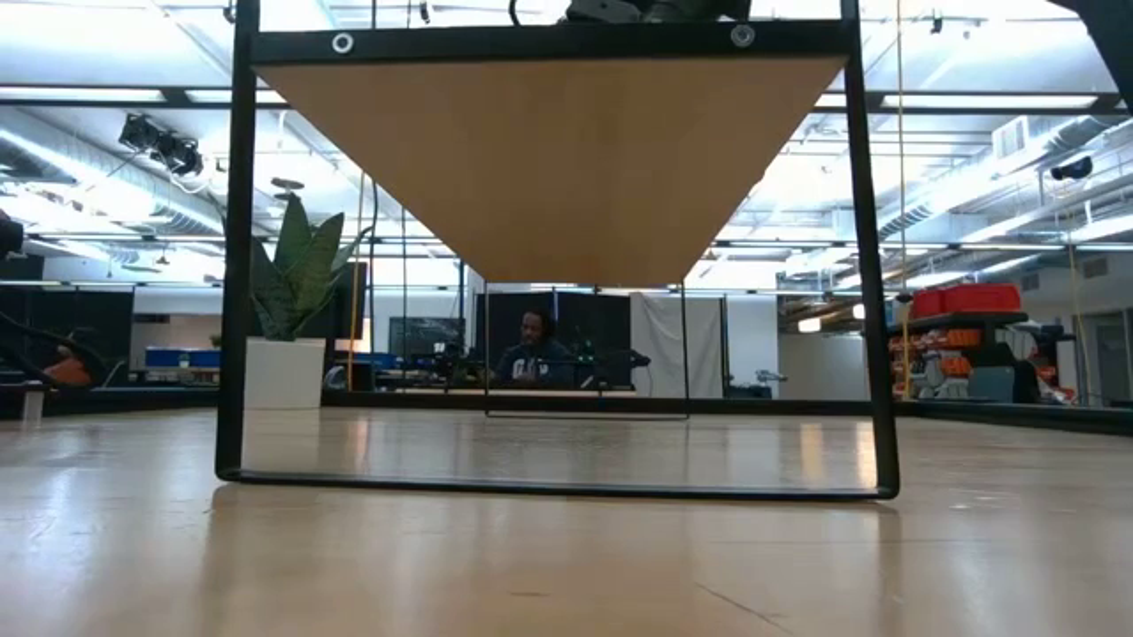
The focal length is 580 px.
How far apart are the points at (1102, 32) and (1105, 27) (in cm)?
0.5
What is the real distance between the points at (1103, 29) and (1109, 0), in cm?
2.0
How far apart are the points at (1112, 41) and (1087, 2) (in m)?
0.035
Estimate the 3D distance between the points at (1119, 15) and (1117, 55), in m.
0.028
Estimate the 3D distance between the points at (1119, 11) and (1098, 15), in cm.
1.9
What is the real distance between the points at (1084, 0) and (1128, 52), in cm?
5.2
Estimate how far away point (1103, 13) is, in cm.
41.6
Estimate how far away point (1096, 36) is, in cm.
42.8
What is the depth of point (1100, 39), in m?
0.426
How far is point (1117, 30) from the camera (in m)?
0.410
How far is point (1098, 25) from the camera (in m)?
0.424
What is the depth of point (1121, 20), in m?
0.404
